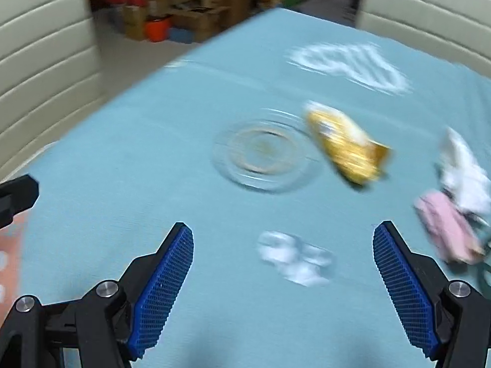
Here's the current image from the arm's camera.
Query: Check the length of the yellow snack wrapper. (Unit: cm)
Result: 8.4
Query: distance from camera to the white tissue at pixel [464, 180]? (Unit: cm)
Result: 21.2
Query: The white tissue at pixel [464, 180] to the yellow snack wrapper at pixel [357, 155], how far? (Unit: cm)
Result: 9.2
